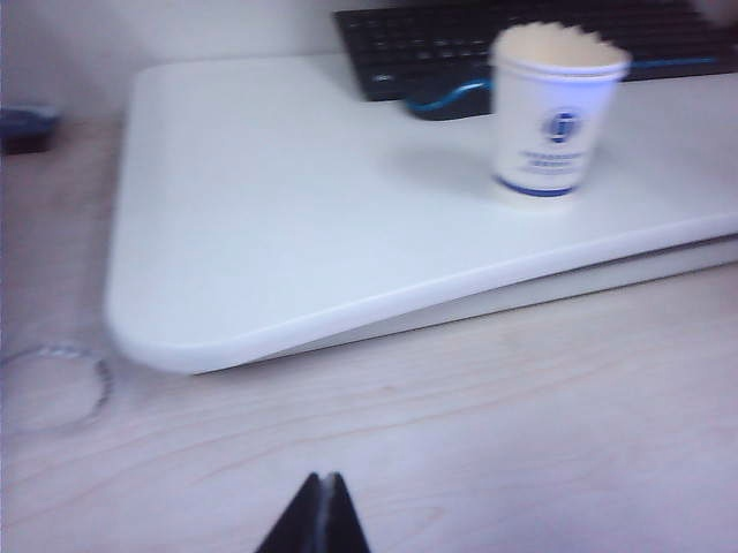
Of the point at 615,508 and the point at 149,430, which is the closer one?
the point at 615,508

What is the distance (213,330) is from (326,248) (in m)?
0.083

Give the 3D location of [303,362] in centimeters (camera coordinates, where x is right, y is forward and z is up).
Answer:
(-4.3, 29.9, -4.8)

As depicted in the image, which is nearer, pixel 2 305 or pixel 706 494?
pixel 706 494

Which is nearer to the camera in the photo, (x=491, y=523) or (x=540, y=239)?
(x=491, y=523)

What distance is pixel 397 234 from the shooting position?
1.011 feet

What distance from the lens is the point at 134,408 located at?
270mm

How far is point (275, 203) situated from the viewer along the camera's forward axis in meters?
0.333

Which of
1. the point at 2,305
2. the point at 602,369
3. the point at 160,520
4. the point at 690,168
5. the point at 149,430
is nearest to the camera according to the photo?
the point at 160,520

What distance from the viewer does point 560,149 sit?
304 mm

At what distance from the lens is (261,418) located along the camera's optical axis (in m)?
0.267

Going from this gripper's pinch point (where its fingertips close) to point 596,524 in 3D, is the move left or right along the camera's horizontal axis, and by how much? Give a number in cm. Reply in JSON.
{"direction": "right", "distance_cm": 10.3}

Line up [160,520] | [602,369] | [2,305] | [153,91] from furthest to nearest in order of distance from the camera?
[153,91] > [2,305] > [602,369] > [160,520]

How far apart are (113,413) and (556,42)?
0.328m

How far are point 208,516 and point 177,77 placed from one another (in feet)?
1.479

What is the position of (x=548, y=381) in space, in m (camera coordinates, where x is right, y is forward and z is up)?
(0.094, 0.292, -0.058)

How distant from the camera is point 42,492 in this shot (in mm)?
232

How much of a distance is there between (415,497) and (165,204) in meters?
0.228

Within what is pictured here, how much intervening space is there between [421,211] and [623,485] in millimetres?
185

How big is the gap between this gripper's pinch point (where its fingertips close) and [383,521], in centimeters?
14.8

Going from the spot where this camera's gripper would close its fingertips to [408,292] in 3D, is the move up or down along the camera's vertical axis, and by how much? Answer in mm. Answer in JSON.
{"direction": "up", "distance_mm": 31}

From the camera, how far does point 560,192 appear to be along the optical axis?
1.080 feet

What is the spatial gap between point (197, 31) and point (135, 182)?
0.996 feet

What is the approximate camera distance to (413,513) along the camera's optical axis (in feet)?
0.753

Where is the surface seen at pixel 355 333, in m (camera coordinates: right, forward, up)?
(-0.013, 0.297, -0.032)

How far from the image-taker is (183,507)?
22.9 centimetres

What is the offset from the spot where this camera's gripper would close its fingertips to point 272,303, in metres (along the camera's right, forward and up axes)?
(-0.043, 0.160, 0.025)
